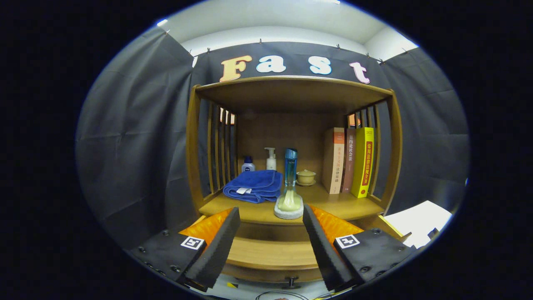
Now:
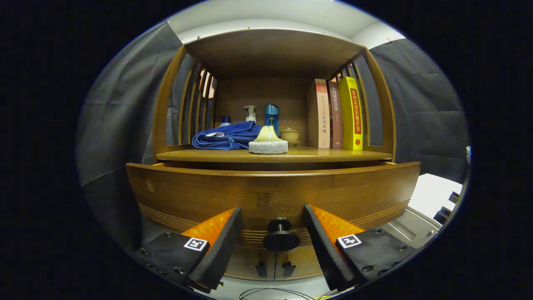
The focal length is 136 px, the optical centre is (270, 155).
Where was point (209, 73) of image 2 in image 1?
[227, 112]
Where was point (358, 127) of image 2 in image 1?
[366, 180]
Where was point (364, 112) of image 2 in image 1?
[374, 166]
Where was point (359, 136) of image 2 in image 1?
[366, 187]
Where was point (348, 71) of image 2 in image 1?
[368, 114]
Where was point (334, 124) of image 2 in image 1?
[346, 173]
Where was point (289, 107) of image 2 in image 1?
[306, 146]
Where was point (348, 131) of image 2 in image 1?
[357, 181]
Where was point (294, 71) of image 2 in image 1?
[313, 110]
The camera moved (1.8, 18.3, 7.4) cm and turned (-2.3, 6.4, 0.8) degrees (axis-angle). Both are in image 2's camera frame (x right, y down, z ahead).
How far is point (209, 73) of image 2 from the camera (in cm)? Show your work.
Match in image 1: (227, 112)
Lens distortion: too large to triangulate
Depth ≈ 46.4 cm
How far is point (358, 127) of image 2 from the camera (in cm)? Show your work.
Match in image 1: (366, 180)
Lens distortion: too large to triangulate
Depth ≈ 36.6 cm
